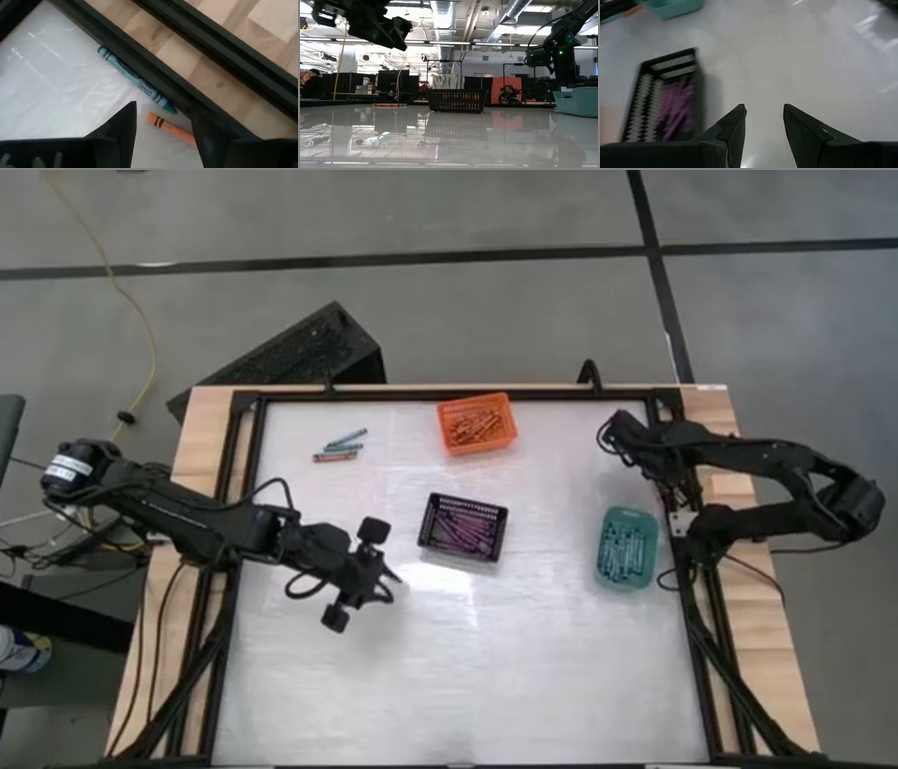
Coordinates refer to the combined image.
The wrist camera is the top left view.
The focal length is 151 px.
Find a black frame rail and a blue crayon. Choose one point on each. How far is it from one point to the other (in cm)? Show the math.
Black frame rail: at (138, 45), depth ≈ 13.5 cm
Blue crayon: at (135, 81), depth ≈ 14.0 cm
Gap in the image plane ≈ 3.1 cm
Depth gap = 14.0 − 13.5 = 0.5 cm
Distance = √(gap in the image plane² + depth gap²) = √(3.1² + 0.5²) = 3.1 cm
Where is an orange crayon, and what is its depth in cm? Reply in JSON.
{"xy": [170, 128], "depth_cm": 13.1}
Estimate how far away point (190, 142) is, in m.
0.127
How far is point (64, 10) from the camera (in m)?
0.149
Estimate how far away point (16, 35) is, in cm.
17.1
